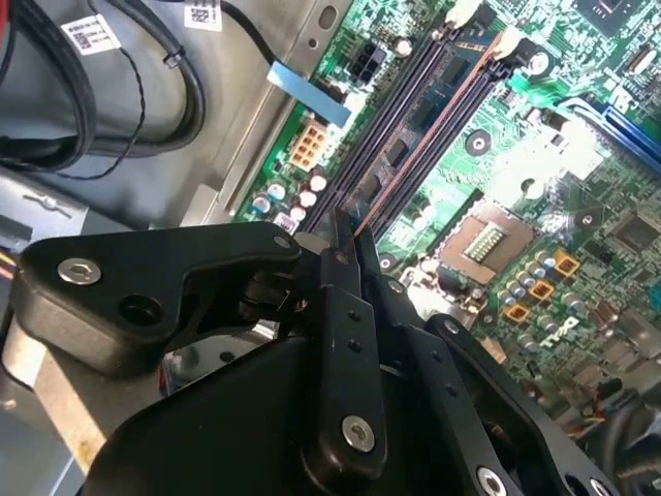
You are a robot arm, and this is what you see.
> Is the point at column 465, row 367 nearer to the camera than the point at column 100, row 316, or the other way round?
the point at column 100, row 316
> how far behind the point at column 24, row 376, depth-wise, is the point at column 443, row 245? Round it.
~0.14 m
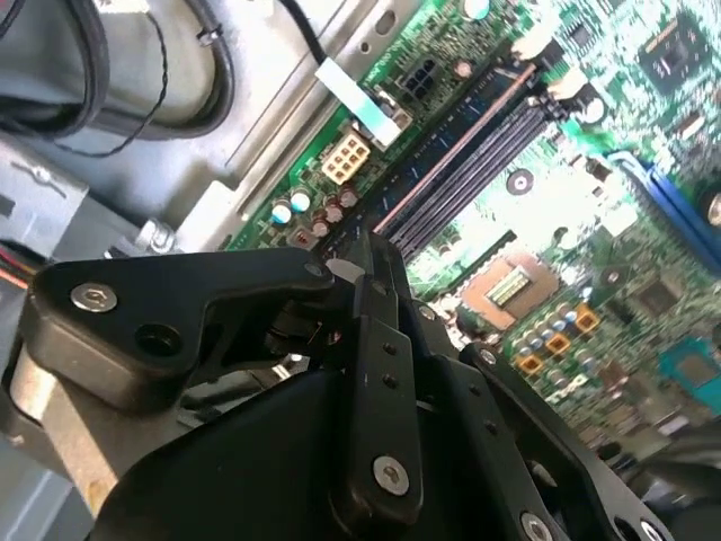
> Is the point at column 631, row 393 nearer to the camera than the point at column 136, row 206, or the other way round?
the point at column 136, row 206
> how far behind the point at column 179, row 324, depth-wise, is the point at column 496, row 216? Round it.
~0.13 m
